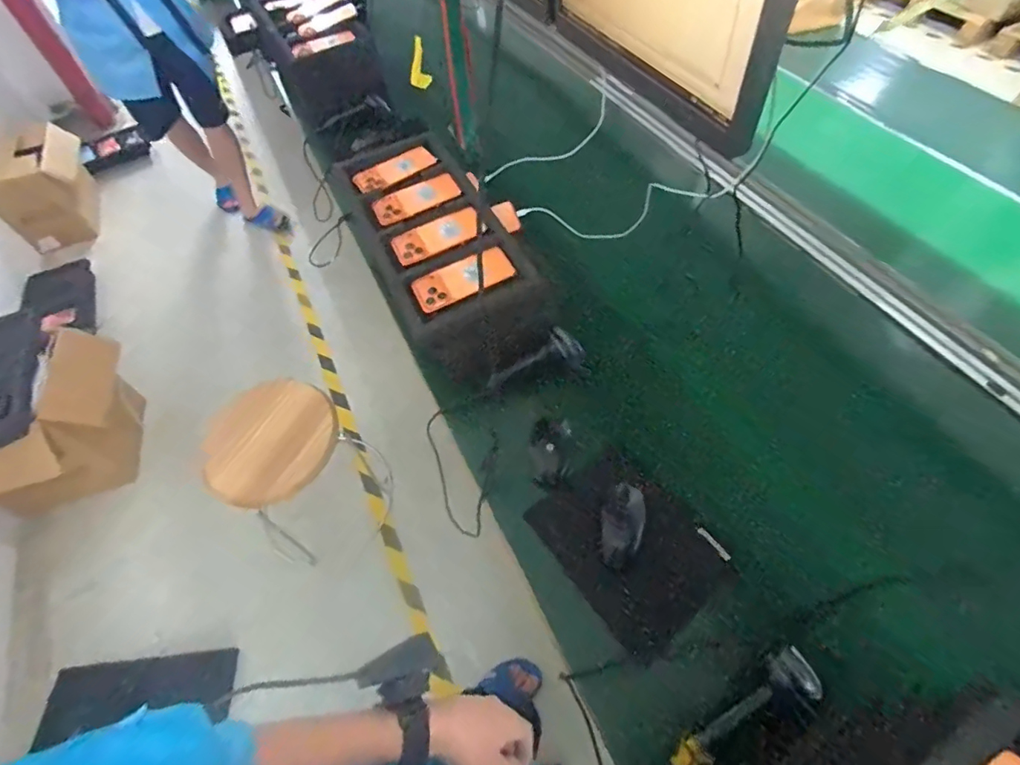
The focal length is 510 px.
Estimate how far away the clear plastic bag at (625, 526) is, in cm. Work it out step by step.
Endpoints: (623, 482), (620, 570)
True span ≈ 12.4 cm
Span in the image = √((623 - 620)² + (570 - 482)²) = 88 px
Distance = focal length · true span / span in the image = 510 · 12.4 / 88 = 71.9 cm
